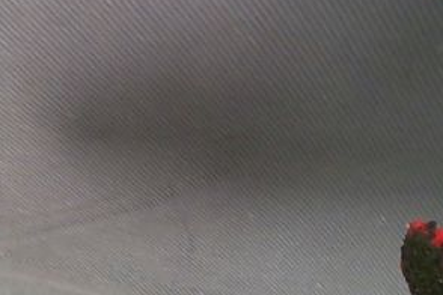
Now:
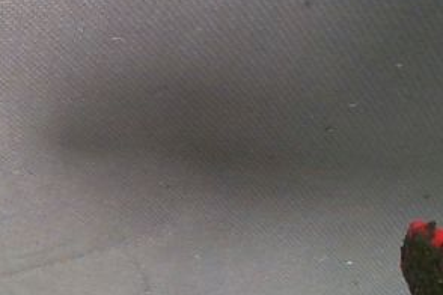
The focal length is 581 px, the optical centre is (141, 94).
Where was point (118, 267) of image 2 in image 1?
[164, 225]
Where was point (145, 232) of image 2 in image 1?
[198, 187]
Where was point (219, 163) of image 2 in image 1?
[288, 111]
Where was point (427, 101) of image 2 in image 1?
out of view
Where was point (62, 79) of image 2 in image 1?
[135, 10]
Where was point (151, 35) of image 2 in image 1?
out of view
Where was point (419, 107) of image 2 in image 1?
out of view
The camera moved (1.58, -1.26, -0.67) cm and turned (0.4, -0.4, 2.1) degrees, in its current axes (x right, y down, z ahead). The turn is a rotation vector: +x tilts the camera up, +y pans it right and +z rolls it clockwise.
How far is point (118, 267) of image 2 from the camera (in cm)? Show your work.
In image 1: (164, 225)
Lens distortion: small
Corrected for the turn = (164, 225) rotated by (-0.4, 0.4, -2.1) degrees = (173, 228)
Parallax in x = 173 - 118 = 55 px
Pixels from centre = 173 - 141 = 32 px
Depth = (focal length * move right - pixels from centre * move ahead) / parallax = (581 * 1.58 - 32 * (-0.67)) / 55 = (917.98 - (-21.44)) / 55 = 939.42 / 55 = 17.1 cm
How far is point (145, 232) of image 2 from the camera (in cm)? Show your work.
In image 1: (198, 187)
Lens distortion: small
Corrected for the turn = (198, 187) rotated by (-0.4, 0.4, -2.1) degrees = (206, 189)
Parallax in x = 206 - 145 = 61 px
Pixels from centre = 206 - 141 = 65 px
Depth = (focal length * move right - pixels from centre * move ahead) / parallax = (581 * 1.58 - 65 * (-0.67)) / 61 = (917.98 - (-43.55)) / 61 = 961.53 / 61 = 15.8 cm
